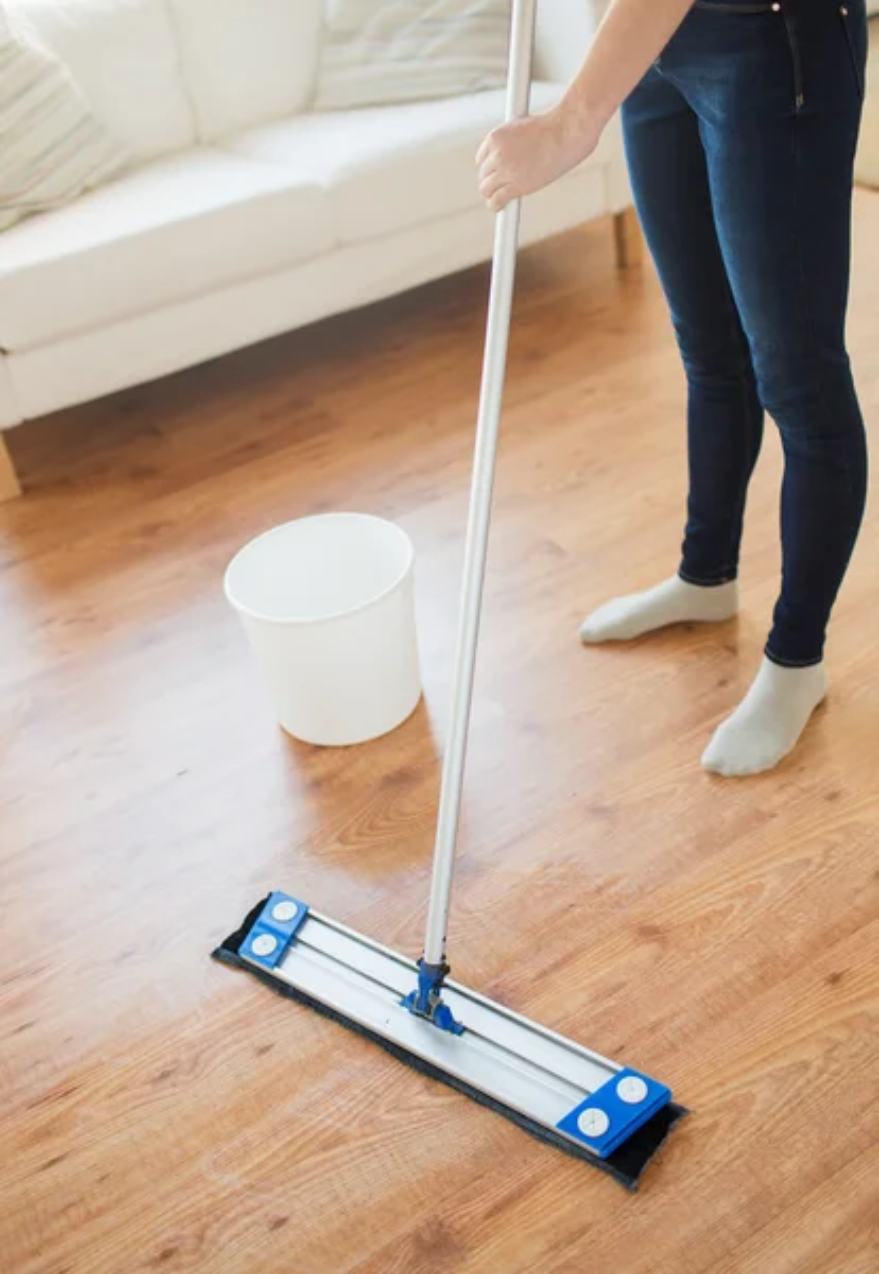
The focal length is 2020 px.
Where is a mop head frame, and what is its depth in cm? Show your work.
Location: (468, 1054)
Endpoints: (243, 926), (659, 1143)
Apparent size = √((659 − 243)² + (1143 − 926)²) = 469 px
Physical size ≈ 53.7 cm
Depth = focal length × physical size / apparent size = 2020 × 53.7 / 469 = 231.3 cm
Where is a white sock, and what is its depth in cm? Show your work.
Location: (661, 610)
Endpoints: (580, 627), (737, 593)
Apparent size = √((737 − 580)² + (627 − 593)²) = 161 px
Physical size ≈ 22.9 cm
Depth = focal length × physical size / apparent size = 2020 × 22.9 / 161 = 287.3 cm
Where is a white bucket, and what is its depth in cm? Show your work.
Location: (332, 625)
Endpoints: (306, 519), (359, 742)
Apparent size = √((359 − 306)² + (742 − 519)²) = 229 px
Physical size ≈ 31.4 cm
Depth = focal length × physical size / apparent size = 2020 × 31.4 / 229 = 277.0 cm
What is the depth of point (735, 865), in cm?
249.8
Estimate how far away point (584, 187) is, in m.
3.98
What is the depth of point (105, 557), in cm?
332.2
